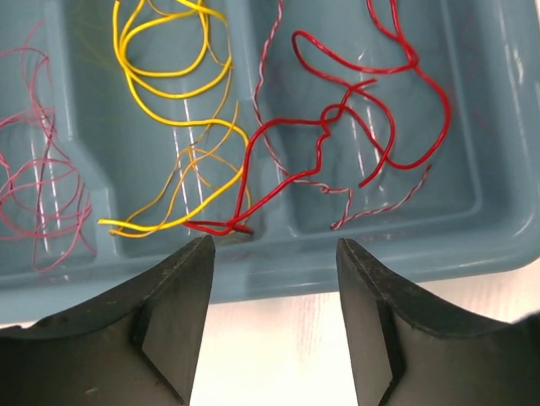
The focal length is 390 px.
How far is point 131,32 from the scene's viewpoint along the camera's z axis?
274 millimetres

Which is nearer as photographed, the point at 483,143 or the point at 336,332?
the point at 483,143

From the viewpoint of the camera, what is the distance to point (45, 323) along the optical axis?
0.07 meters

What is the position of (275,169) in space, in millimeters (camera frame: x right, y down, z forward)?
(3, -20, 233)

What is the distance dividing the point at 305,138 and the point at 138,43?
0.15 meters

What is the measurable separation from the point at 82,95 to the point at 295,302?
0.661ft

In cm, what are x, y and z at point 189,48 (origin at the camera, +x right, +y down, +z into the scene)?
(-6.1, -11.7, 30.1)

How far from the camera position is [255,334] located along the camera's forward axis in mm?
293

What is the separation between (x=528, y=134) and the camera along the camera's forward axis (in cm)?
16.4

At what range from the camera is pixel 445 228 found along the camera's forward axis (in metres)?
0.19

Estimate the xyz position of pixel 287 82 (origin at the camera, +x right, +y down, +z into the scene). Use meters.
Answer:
(0.011, -0.078, 0.253)

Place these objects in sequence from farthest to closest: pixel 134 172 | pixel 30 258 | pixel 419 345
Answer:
pixel 30 258 > pixel 134 172 > pixel 419 345

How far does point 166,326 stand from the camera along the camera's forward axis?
98 millimetres

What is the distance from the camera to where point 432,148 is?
22.6 cm

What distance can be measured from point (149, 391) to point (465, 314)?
68 millimetres

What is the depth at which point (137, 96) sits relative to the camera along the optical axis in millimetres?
293

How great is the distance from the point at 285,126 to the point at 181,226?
0.327 feet

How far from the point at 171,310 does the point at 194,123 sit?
0.22m

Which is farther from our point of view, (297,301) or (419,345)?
(297,301)

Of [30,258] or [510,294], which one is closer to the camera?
[510,294]

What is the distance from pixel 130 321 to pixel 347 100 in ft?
0.74

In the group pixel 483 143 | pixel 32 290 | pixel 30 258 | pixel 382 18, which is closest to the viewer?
pixel 483 143

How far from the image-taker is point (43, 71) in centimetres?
33.5
